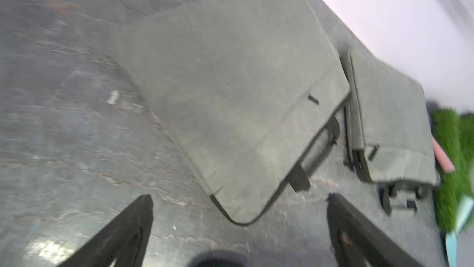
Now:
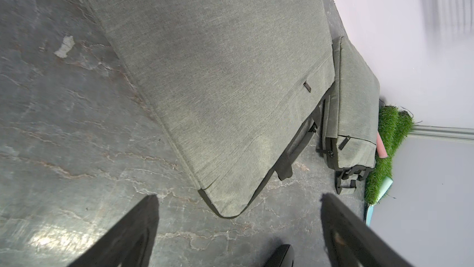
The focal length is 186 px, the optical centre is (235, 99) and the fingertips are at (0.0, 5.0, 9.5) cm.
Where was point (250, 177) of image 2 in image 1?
[260, 187]
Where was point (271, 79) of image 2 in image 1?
[269, 97]
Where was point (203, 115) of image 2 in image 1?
[206, 132]
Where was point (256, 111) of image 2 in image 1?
[256, 126]
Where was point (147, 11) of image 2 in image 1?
[159, 64]
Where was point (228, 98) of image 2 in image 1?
[226, 117]
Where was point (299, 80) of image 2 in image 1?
[301, 94]
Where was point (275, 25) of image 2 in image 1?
[266, 52]
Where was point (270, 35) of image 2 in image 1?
[262, 61]
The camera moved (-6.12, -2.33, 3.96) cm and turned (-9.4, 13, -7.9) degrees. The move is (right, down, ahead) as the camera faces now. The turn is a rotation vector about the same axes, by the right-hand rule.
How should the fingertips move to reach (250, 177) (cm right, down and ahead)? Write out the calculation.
Match in image 1: (260, 187)
Lens distortion: small
Without the rotation = (260, 187) rotated by (9.4, -13, 7.9) degrees = (208, 152)
Shift in x = 208 - 250 = -42 px
Pixels from centre = 208 - 235 = -27 px
Depth = (focal length × move right - pixels from centre × move ahead) / shift = (186 × (-6.12) - (-27) × 3.96) / (-42) = (-1138.32 - (-106.92)) / (-42) = -1031.4 / (-42) = 24.6 cm
Right of the camera ≈ 1.9 cm
Down from the camera ≈ 9.5 cm
Offset = (right, down, depth) - fingertips = (1.9, 9.5, 24.6) - (0.0, 5.0, 9.5) = (1.9, 4.5, 15.1) cm
Would closing now pinch that exact spot? no
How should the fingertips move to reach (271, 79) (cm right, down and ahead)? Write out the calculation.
Match in image 1: (269, 97)
Lens distortion: small
Without the rotation = (269, 97) rotated by (9.4, -13, 7.9) degrees = (229, 68)
Shift in x = 229 - 271 = -42 px
Pixels from centre = 229 - 235 = -6 px
Depth = (focal length × move right - pixels from centre × move ahead) / shift = (186 × (-6.12) - (-6) × 3.96) / (-42) = (-1138.32 - (-23.76)) / (-42) = -1114.56 / (-42) = 26.5 cm
Right of the camera ≈ 5.2 cm
Down from the camera ≈ -2.7 cm
Offset = (right, down, depth) - fingertips = (5.2, -2.7, 26.5) - (0.0, 5.0, 9.5) = (5.2, -7.7, 17.0) cm
Would closing now pinch that exact spot? no
